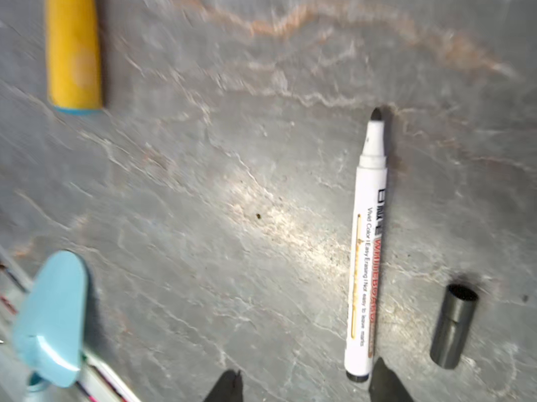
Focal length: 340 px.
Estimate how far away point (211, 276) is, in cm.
20.7
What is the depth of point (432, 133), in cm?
14.8
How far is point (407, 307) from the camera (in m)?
0.166
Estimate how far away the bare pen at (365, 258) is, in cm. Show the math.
Actual size ≈ 12.4 cm
Opposite edges: (357, 382), (376, 109)
Apparent size = √((376 - 357)² + (382 - 109)²) = 274 px
Distance = focal length × actual size / apparent size = 340 × 12.4 / 274 = 15.4 cm
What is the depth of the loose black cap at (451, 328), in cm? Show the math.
Actual size ≈ 3.7 cm
Opposite edges: (440, 367), (465, 284)
Apparent size = √((465 - 440)² + (367 - 284)²) = 87 px
Distance = focal length × actual size / apparent size = 340 × 3.7 / 87 = 14.5 cm
